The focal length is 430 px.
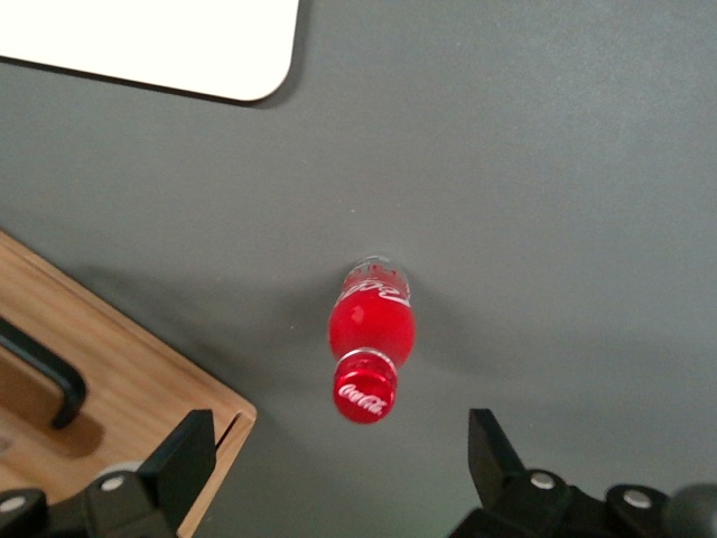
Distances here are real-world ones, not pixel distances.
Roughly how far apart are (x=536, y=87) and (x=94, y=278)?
0.392 m

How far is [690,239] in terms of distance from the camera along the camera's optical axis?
0.344 m

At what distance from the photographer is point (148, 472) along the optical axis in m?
0.106

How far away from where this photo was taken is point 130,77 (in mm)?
327

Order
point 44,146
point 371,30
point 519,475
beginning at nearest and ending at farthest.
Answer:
point 519,475 → point 371,30 → point 44,146

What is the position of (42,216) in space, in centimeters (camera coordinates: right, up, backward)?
(-27.0, 4.4, -35.8)

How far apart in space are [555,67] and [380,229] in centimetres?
17.7

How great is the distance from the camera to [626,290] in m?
0.355

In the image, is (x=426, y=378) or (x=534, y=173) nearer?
(x=534, y=173)

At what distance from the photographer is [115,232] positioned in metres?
0.359

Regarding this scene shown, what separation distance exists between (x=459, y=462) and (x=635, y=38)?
37.3cm

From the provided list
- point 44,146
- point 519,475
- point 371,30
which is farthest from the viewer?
point 44,146

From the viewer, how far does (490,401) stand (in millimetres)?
381

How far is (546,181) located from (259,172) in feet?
0.742

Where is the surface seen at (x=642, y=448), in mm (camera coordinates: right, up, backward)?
(252, -163, -387)

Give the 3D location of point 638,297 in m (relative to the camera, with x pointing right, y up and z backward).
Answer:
(0.228, -0.023, -0.356)

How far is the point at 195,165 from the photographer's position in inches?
13.53

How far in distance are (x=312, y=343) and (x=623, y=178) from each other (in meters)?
0.285

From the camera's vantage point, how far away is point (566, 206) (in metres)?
0.341

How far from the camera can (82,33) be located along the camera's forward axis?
12.66 inches

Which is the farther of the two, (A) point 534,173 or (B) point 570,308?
(B) point 570,308

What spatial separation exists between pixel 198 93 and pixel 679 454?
0.515 m

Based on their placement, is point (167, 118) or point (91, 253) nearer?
point (167, 118)
